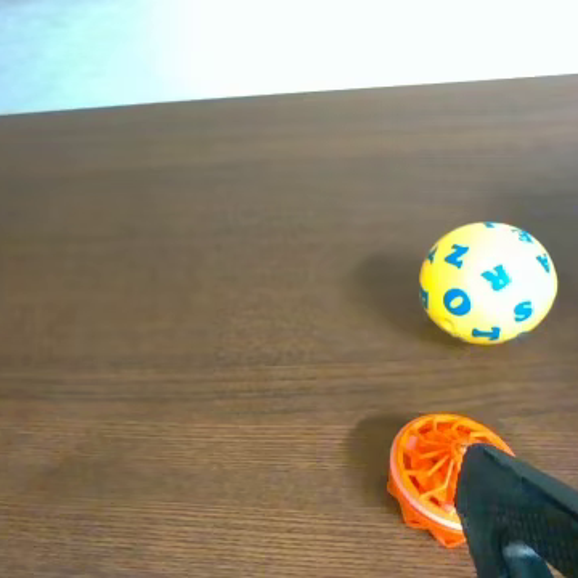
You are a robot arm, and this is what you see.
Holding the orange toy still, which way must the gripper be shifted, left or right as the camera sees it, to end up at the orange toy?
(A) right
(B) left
A
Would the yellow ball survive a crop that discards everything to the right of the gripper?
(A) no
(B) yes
A
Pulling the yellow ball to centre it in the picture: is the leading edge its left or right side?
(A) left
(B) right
A
